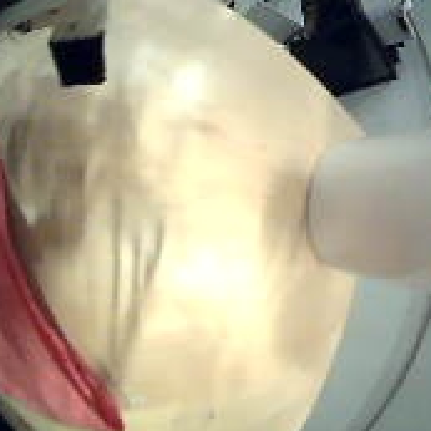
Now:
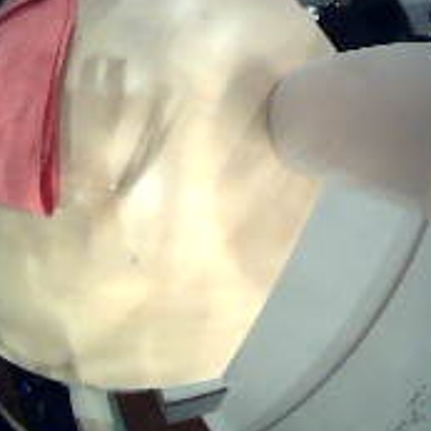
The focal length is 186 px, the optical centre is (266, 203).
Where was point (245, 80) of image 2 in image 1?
[278, 202]
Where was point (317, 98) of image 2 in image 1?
[382, 227]
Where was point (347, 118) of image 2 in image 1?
[424, 256]
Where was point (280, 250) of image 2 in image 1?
[331, 337]
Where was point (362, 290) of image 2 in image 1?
[400, 321]
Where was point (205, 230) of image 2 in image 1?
[267, 364]
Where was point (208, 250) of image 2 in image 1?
[271, 376]
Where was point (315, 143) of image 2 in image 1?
[380, 271]
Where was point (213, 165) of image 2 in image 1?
[264, 310]
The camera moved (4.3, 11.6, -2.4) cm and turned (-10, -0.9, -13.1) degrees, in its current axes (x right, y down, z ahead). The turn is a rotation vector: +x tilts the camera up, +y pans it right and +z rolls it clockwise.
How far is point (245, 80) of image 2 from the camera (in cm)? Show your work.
Match in image 1: (278, 202)
Lens distortion: too large to triangulate
Depth ≈ 19.5 cm
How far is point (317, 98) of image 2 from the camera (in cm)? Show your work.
Match in image 1: (382, 227)
Lens distortion: too large to triangulate
Depth ≈ 15.9 cm
